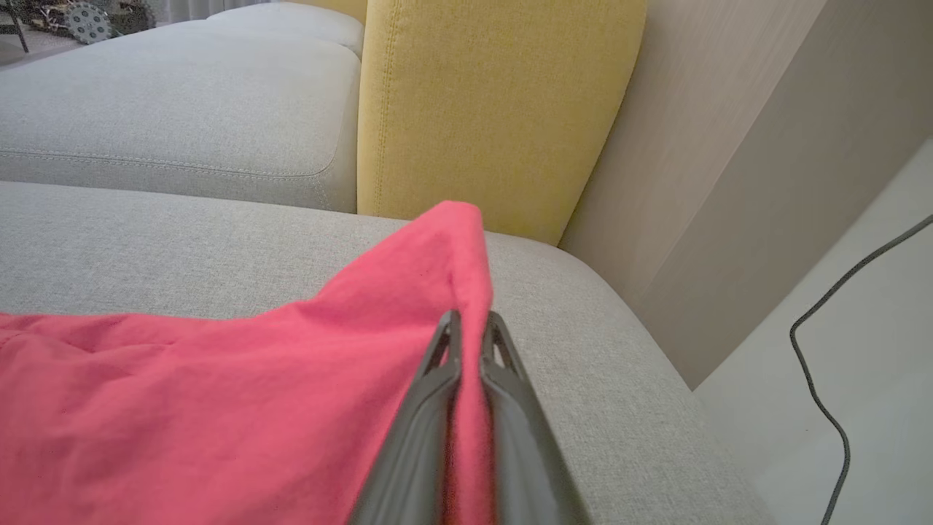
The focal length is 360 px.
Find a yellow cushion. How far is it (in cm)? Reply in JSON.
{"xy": [497, 75], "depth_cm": 38.1}
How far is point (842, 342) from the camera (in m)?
0.425
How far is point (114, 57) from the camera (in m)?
0.577
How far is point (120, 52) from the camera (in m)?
0.605
